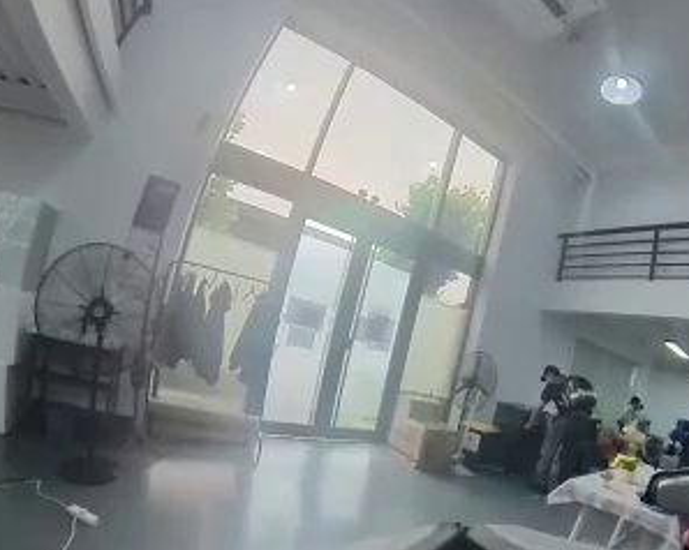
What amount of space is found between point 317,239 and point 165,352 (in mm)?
1880

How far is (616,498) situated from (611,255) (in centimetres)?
406.3

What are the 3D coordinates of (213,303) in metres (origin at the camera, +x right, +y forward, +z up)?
(-1.161, 3.212, -0.227)

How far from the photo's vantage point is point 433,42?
3.975 meters

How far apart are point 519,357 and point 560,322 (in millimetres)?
1130

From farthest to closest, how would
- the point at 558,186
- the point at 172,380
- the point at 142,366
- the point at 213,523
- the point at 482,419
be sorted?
the point at 558,186 > the point at 482,419 > the point at 172,380 > the point at 142,366 > the point at 213,523

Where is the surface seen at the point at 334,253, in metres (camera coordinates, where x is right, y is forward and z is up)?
(-0.116, 4.025, 0.243)

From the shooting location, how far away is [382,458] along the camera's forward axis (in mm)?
3514

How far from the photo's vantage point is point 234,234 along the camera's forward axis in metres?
3.648

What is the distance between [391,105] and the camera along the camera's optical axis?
14.429ft

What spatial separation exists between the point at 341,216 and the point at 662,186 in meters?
4.366

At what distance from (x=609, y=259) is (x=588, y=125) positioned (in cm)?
209.1

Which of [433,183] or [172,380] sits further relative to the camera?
[433,183]

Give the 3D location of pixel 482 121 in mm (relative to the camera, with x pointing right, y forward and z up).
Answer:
(1795, 4663, 2259)

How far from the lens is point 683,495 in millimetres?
125

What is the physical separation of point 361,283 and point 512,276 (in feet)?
7.126

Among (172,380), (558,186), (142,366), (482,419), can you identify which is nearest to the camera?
(142,366)

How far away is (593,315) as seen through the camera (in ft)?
13.171

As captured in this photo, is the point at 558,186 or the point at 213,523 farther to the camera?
the point at 558,186

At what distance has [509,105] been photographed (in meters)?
4.390

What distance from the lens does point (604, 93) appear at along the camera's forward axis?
136.15 inches

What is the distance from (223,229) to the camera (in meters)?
3.606

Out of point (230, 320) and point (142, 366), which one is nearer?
point (142, 366)
